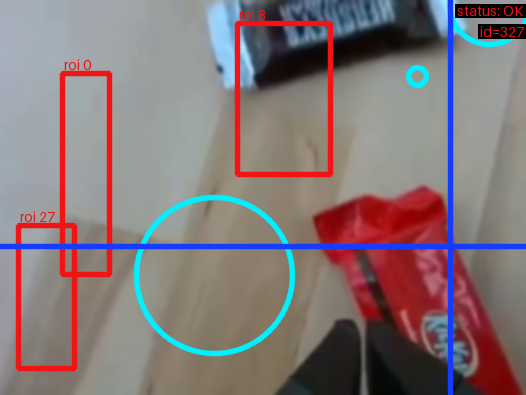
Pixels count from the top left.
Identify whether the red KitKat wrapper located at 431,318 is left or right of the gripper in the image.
right

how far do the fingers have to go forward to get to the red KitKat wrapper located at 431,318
0.6 inches

